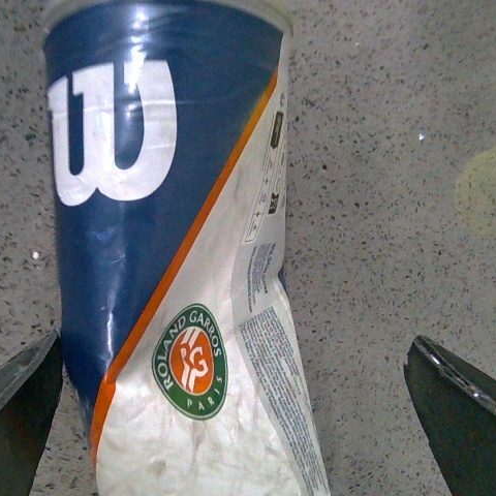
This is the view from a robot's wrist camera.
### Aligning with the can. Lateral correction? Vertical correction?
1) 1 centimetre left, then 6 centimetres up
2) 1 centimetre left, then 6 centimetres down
1

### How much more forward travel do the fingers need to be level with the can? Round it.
1 centimetre

